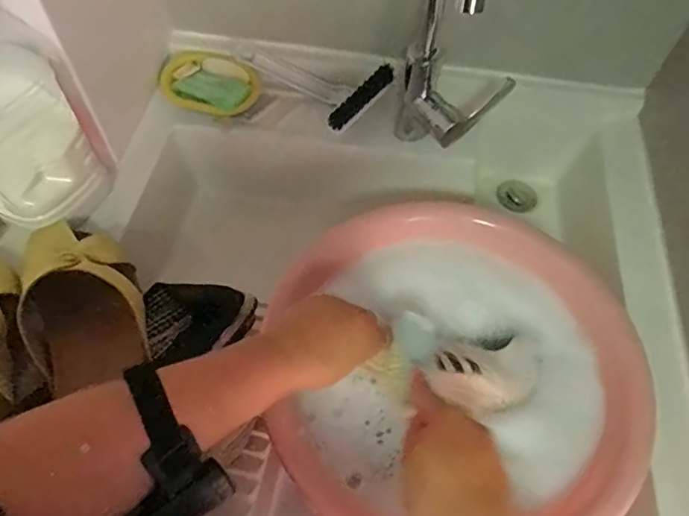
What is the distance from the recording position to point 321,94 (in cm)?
70.7

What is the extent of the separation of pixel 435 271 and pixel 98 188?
1.261 feet

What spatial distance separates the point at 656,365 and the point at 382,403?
0.29 meters

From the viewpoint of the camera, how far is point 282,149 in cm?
72.8

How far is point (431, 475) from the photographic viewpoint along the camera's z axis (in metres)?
0.35

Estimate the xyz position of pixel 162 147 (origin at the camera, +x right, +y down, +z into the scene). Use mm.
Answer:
(-232, -141, 670)

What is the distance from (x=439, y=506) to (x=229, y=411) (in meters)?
0.17

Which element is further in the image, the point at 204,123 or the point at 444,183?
the point at 444,183

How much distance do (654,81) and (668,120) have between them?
5.5 cm

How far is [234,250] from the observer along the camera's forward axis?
2.527 feet

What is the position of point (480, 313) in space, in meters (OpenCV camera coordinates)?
(0.149, 0.061, 0.578)

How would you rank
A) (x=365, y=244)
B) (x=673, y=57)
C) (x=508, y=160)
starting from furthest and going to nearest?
(x=508, y=160) → (x=673, y=57) → (x=365, y=244)

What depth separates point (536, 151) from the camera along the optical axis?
0.77m

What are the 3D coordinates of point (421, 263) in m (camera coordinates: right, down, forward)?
(0.086, 0.006, 0.585)

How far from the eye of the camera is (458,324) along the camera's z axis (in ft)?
1.91

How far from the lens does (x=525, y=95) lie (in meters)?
0.74

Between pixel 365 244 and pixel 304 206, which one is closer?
pixel 365 244

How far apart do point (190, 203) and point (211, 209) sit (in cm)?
3.0

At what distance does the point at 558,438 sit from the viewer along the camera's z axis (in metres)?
0.51

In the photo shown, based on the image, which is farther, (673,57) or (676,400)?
(673,57)

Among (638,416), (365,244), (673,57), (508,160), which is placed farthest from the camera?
(508,160)

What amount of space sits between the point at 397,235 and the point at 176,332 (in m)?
0.25

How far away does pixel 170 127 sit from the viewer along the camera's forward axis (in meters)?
0.67
